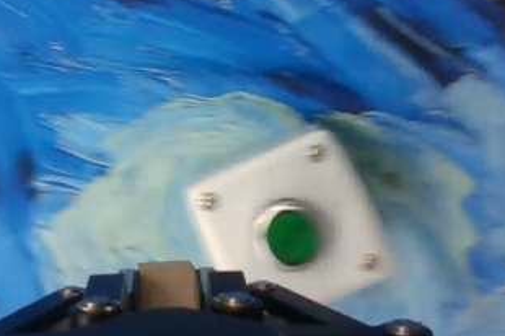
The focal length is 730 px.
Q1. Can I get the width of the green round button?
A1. ~2.1 cm

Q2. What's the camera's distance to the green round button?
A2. ~30.3 cm

